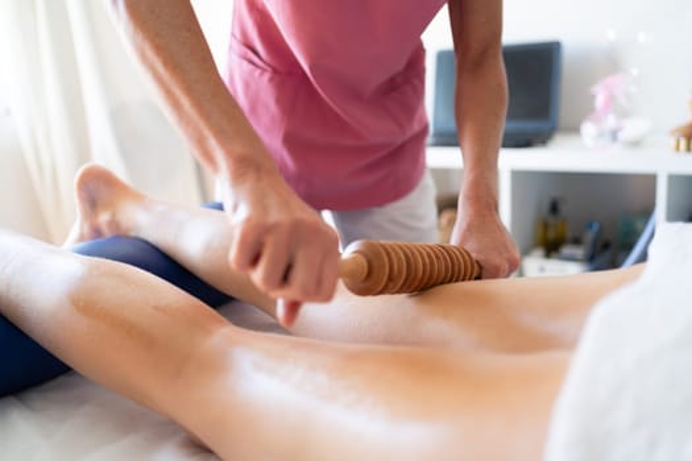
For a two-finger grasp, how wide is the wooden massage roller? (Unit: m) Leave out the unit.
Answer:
0.07
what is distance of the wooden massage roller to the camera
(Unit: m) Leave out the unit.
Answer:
1.37
